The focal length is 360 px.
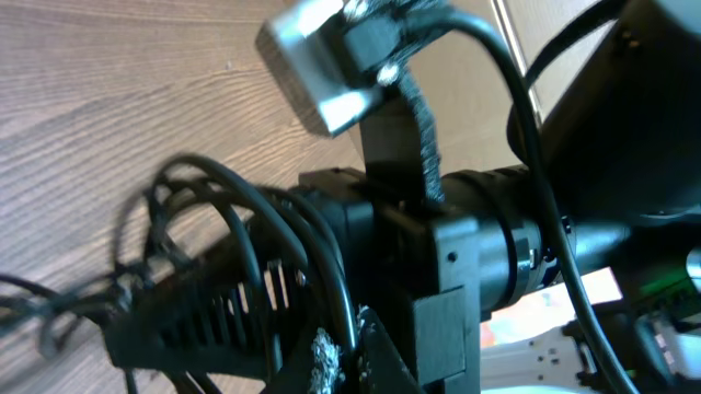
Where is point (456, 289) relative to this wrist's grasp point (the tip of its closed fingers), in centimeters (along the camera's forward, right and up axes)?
(0.4, 3.0, 0.8)

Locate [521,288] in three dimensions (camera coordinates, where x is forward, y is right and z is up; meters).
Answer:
(0.135, 0.065, -0.035)

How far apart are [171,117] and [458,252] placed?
461 mm

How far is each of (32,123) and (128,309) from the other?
318 millimetres

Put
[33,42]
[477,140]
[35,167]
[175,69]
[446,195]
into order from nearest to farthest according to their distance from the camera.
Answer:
1. [446,195]
2. [35,167]
3. [33,42]
4. [175,69]
5. [477,140]

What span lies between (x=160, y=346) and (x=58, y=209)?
0.289m

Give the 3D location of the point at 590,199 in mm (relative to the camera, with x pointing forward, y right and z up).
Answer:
(128, 87, -1)

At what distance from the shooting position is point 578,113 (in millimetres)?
117

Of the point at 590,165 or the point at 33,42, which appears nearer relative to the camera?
the point at 590,165

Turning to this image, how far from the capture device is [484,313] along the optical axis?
0.142 meters

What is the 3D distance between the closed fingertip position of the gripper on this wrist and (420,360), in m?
0.024

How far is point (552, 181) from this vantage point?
135mm

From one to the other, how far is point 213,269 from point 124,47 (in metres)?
0.445

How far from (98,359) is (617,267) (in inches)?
15.31

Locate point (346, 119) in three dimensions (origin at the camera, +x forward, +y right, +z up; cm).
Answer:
(11.2, -0.1, 2.5)

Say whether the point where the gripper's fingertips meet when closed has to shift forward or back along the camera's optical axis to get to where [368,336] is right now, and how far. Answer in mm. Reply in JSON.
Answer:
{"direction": "back", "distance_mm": 21}

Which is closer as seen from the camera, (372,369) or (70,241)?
(372,369)

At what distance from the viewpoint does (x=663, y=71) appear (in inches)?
3.69

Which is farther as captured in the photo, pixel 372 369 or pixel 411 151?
pixel 411 151

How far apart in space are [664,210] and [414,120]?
9.6 cm

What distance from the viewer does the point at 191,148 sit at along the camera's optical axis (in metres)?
0.471

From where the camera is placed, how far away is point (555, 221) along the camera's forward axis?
5.17 inches

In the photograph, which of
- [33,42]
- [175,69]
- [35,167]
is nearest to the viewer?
[35,167]

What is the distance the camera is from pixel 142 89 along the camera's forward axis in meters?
0.433

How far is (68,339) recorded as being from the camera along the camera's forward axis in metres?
0.292

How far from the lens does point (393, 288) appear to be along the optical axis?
0.345ft

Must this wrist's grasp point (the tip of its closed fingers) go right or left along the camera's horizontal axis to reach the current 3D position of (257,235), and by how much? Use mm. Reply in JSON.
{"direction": "left", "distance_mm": 28}
